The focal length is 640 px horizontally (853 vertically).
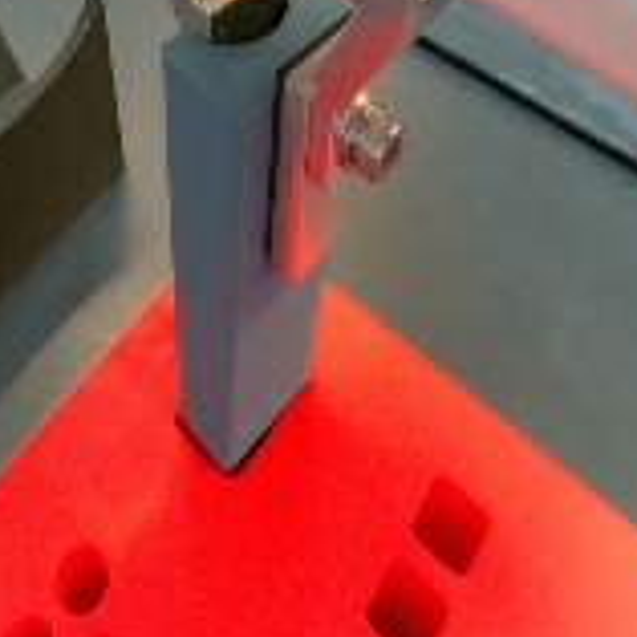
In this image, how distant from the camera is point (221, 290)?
15.4 cm

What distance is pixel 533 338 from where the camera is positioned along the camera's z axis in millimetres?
292

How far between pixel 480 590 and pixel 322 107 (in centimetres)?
12.1

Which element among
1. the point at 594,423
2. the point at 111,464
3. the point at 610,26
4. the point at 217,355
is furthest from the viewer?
the point at 594,423

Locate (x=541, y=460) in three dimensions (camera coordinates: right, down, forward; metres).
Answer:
(0.070, 0.034, 0.213)

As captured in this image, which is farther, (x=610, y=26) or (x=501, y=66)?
(x=501, y=66)

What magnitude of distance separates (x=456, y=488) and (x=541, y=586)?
1.21 inches

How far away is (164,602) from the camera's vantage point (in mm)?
174

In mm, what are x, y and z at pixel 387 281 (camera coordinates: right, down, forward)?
(31, -12, 299)

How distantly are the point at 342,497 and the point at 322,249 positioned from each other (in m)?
0.071

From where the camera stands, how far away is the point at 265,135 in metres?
0.129

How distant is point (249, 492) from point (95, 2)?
173mm

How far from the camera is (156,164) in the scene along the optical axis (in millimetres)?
320

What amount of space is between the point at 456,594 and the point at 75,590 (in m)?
0.113

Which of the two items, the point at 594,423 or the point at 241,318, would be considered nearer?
the point at 241,318

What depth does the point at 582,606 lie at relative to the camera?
0.629ft

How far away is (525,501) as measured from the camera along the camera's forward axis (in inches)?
8.09

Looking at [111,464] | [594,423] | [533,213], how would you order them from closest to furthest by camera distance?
[111,464], [594,423], [533,213]

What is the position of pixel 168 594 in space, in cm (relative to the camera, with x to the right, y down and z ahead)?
(-4.3, 5.9, 17.6)

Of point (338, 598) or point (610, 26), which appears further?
point (338, 598)

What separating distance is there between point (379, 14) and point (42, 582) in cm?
14.7

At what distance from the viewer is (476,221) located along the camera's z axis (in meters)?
0.323

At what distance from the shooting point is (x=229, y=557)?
0.184 m
